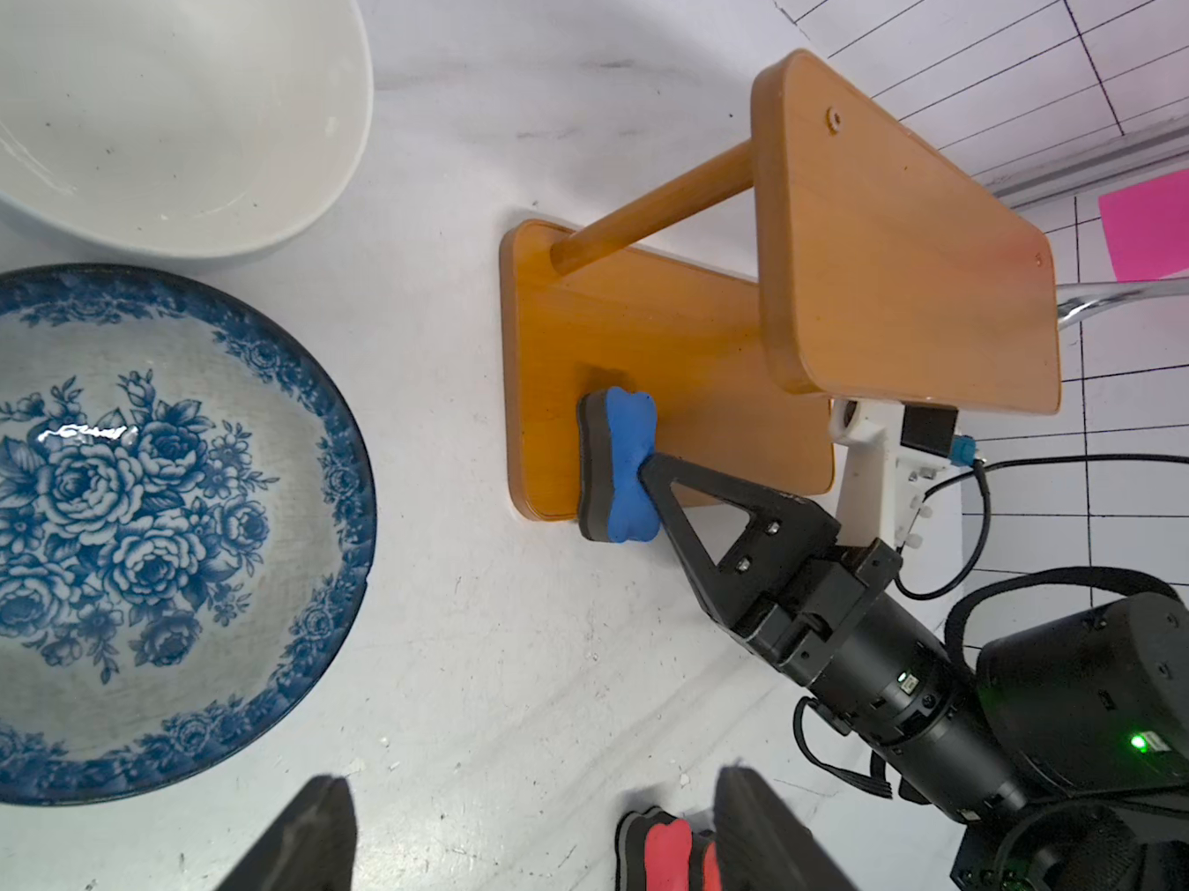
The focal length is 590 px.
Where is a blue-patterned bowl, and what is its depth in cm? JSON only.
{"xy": [68, 527], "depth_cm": 17.2}
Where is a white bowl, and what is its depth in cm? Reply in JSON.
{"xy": [132, 78], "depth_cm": 19.3}
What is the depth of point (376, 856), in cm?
23.5
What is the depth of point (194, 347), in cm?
17.0
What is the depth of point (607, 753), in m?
0.31
